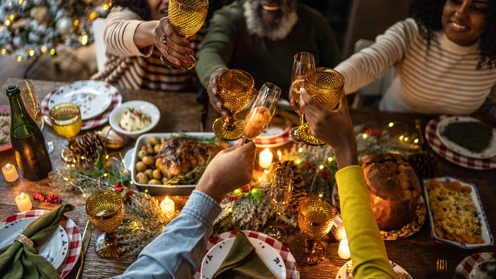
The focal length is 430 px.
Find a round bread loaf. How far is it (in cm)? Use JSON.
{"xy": [391, 189], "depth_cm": 109.9}
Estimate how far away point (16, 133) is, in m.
1.181
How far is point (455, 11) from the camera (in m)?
1.413
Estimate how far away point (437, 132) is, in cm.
146.4
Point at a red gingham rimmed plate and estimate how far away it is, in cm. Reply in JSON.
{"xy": [90, 121], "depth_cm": 145.8}
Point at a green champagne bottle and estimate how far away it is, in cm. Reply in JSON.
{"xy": [27, 140], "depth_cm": 119.1}
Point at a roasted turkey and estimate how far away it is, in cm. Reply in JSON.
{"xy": [183, 155], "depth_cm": 126.2}
